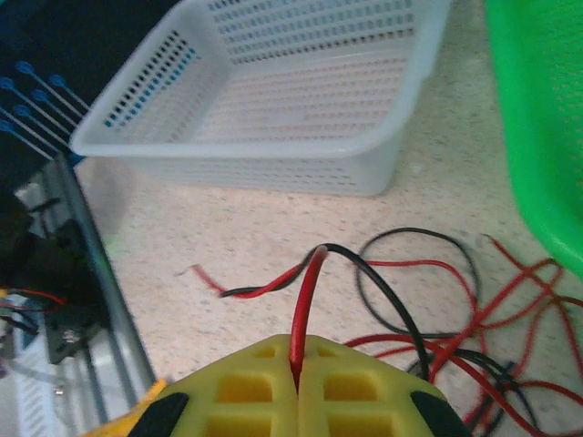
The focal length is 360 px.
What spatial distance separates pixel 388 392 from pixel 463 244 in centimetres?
21.6

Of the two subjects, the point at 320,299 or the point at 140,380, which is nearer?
the point at 320,299

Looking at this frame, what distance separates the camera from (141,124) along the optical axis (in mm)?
419

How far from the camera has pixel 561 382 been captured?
191 mm

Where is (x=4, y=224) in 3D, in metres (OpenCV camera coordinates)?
(-0.259, 0.002, 0.317)

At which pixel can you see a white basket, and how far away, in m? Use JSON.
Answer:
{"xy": [273, 174], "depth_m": 0.295}

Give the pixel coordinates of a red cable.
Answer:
(306, 301)

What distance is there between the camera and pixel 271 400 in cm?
6.3

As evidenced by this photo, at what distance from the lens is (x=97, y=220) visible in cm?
46.4

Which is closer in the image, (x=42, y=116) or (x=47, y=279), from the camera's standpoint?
(x=47, y=279)

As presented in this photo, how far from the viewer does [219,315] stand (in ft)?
1.00

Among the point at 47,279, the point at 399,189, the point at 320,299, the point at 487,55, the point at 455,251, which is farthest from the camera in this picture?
the point at 47,279

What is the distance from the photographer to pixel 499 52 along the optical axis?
20.2 centimetres

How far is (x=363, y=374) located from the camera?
0.07 m

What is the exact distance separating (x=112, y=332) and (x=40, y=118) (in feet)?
1.43

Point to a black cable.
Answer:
(379, 283)

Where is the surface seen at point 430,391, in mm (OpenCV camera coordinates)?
(25, 31, 64)

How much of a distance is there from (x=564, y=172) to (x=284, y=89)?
301 mm

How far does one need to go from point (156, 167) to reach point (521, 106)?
0.31 meters

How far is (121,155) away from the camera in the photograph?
1.024 ft
